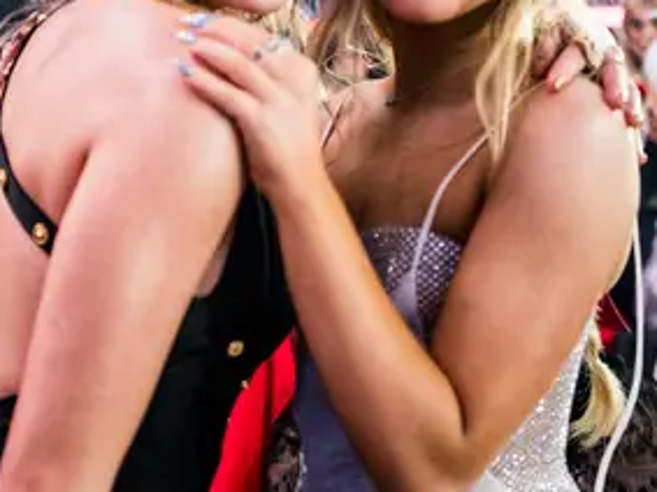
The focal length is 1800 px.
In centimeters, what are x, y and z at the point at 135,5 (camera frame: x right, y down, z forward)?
(-14, -18, 132)

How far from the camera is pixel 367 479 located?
159 cm

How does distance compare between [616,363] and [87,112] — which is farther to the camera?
[616,363]

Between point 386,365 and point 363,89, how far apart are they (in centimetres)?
55

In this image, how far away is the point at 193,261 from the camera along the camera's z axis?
1224mm

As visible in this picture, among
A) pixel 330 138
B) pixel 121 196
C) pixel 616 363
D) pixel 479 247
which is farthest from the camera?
pixel 616 363

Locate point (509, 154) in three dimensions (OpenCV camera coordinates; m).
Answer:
(0.15, -0.08, 1.54)

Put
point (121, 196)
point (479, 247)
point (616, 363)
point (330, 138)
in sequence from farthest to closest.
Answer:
point (616, 363), point (330, 138), point (479, 247), point (121, 196)

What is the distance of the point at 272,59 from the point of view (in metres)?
1.30

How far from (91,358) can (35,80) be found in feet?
0.79

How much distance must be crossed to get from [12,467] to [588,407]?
0.82 m

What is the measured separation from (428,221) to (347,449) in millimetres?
219

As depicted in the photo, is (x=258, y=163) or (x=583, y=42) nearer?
(x=258, y=163)

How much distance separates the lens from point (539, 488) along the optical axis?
5.37 ft

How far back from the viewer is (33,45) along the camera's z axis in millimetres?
1347

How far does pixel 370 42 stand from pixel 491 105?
0.33m

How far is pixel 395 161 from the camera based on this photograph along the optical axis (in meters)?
1.68

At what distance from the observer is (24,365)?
4.31 ft

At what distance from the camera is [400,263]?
62.3 inches

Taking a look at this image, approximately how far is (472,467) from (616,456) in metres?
0.79

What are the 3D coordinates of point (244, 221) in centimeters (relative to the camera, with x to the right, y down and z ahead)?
(-6, -2, 133)

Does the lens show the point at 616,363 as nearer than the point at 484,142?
No

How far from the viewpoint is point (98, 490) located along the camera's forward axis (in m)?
1.21
